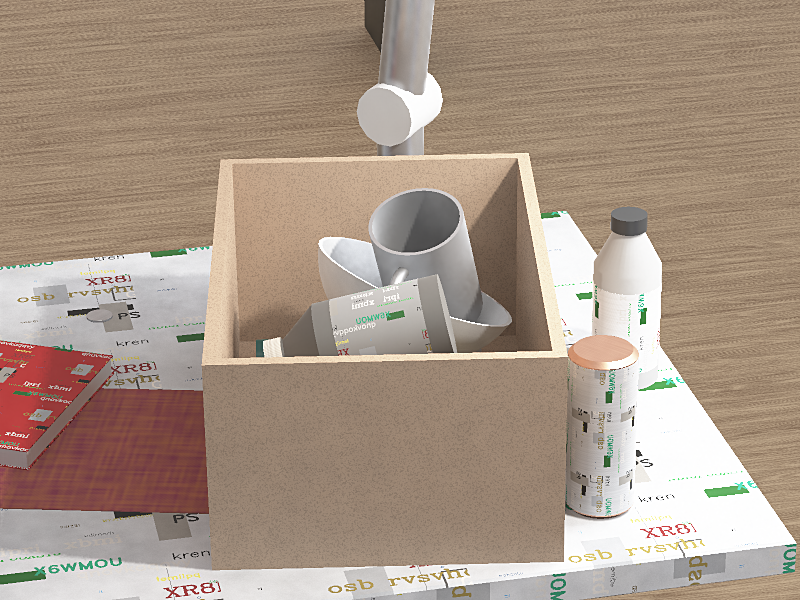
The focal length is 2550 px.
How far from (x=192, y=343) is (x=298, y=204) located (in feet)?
0.534

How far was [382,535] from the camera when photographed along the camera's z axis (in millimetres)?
1873

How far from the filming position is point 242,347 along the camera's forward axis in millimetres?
2203

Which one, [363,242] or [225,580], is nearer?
[225,580]

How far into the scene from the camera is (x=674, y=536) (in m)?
1.918

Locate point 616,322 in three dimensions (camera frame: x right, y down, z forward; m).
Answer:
(0.179, 0.019, 2.105)

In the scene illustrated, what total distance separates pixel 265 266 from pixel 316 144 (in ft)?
9.041

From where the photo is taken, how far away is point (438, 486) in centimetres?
185.6

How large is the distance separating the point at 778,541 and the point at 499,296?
0.398 metres

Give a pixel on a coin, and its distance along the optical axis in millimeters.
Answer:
(99, 316), 2264 millimeters

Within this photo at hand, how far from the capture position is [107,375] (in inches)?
84.88

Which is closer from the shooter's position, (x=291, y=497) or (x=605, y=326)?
(x=291, y=497)

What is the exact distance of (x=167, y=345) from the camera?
2.215 metres

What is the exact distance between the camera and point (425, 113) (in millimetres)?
2283

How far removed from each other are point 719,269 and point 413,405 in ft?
8.615

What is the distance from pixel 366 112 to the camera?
2.280 meters

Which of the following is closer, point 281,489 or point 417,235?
point 281,489

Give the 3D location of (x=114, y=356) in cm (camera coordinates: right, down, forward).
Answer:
(-24.6, 4.9, 219.7)
